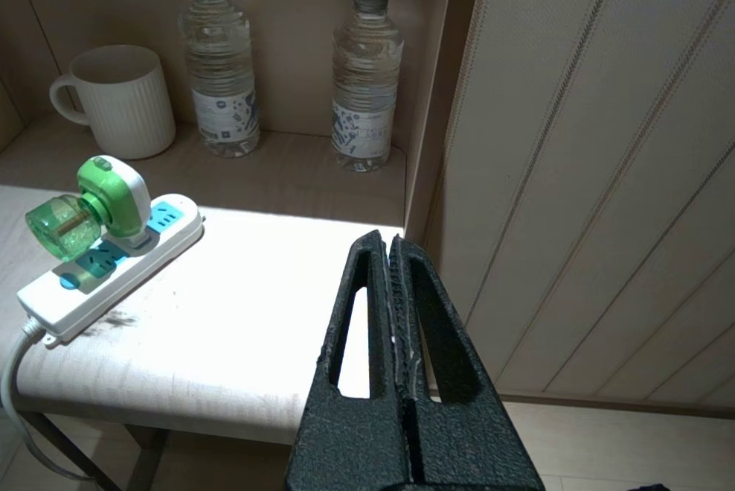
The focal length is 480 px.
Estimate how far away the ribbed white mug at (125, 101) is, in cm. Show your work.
Physical span ≈ 13.0 cm
Edges: (64, 116), (167, 91)
Apparent span = √((167 - 64)² + (116 - 91)²) = 106 px
Distance = focal length × physical span / apparent span = 480 × 13.0 / 106 = 58.9 cm
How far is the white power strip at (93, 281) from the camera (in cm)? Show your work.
Physical span ≈ 17.6 cm
Edges: (37, 320), (198, 211)
Apparent span = √((198 - 37)² + (320 - 211)²) = 194 px
Distance = focal length × physical span / apparent span = 480 × 17.6 / 194 = 43.5 cm
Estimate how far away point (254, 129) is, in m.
0.60
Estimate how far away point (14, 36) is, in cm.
58.0
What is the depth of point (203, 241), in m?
0.51
